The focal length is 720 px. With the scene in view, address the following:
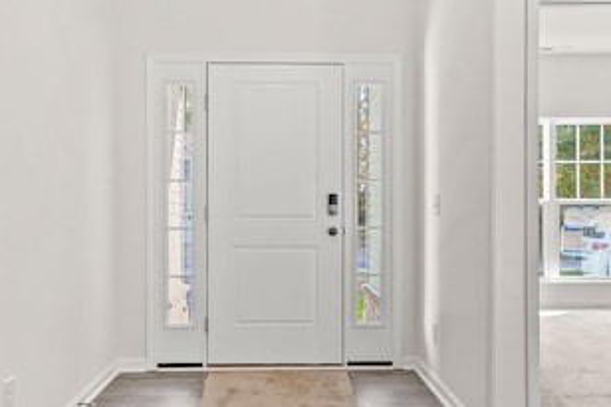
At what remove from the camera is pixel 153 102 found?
4.86 meters

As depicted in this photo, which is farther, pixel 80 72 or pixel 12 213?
pixel 80 72

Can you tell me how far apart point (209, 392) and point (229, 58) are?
2202mm

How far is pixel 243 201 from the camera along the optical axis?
193 inches

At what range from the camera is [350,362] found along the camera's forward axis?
16.1 ft

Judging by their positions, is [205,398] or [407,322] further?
[407,322]

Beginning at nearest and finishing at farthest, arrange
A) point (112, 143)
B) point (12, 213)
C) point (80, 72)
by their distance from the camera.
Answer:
point (12, 213) → point (80, 72) → point (112, 143)

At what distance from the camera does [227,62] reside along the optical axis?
4.89 meters

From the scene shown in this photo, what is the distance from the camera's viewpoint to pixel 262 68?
4.91m

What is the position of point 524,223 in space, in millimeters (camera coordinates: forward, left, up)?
(3204, -975, -89)

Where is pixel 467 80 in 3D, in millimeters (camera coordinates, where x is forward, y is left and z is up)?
(3547, -794, 604)

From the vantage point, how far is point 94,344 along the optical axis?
4191 millimetres

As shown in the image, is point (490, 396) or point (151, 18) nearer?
point (490, 396)

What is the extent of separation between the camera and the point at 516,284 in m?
3.13

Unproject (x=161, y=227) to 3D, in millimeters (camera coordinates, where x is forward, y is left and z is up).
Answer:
(4862, 979, -163)

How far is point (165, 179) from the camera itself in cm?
490

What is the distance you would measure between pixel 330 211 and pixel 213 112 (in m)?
1.05

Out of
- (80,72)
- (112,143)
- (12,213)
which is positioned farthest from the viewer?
(112,143)

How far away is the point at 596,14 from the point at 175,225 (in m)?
4.11

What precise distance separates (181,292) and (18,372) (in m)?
1.97

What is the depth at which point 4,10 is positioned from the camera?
9.29 ft

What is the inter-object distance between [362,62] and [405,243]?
1268 millimetres

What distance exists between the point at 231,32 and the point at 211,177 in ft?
3.25
